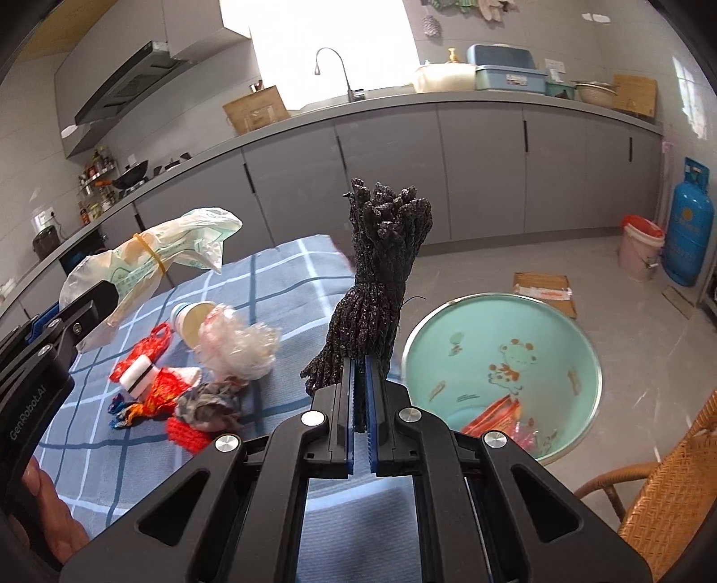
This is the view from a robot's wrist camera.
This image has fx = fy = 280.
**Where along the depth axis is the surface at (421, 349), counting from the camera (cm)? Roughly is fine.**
30

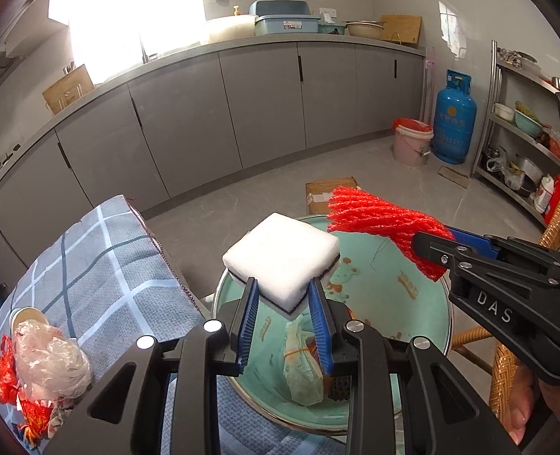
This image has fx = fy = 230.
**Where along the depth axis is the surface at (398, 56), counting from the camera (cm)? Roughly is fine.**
109

